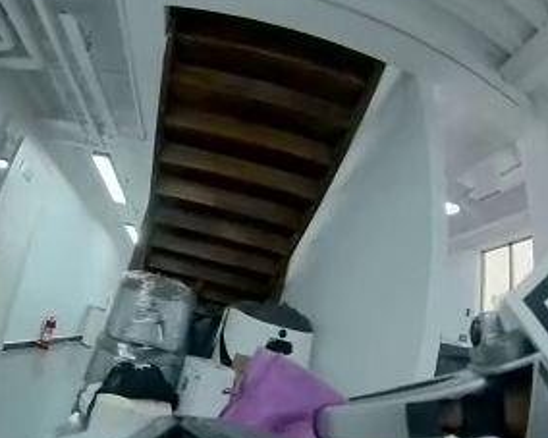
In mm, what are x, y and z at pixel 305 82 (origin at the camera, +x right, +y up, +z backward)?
(222, 842, -1830)

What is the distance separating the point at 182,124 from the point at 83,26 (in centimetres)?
99.5

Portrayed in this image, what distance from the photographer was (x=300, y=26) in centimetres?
144.9

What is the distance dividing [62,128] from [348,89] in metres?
2.429

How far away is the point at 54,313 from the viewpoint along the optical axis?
9.937 feet

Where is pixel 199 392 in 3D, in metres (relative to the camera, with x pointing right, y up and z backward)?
(-0.287, -0.751, -1.086)

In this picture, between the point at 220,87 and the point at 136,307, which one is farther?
the point at 220,87

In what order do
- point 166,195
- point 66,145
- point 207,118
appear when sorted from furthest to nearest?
point 66,145, point 166,195, point 207,118

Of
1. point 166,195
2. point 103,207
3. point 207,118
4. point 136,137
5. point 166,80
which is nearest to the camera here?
point 166,80

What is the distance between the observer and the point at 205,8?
4.473ft

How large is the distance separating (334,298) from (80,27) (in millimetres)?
2263

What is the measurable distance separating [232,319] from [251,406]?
1.587 metres

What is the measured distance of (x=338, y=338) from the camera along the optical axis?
1.649 m

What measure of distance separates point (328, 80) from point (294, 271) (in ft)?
5.347

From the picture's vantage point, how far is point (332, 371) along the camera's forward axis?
155.1 cm

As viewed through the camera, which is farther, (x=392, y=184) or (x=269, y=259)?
(x=269, y=259)

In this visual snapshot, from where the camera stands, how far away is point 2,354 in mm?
1775

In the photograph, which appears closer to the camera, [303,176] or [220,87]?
[220,87]

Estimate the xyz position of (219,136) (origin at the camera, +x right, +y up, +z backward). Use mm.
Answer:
(-344, 559, -1928)

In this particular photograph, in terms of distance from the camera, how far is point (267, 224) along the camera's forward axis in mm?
2497

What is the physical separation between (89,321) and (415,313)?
4.192m

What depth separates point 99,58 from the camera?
72.83 inches

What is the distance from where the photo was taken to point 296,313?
1.707m
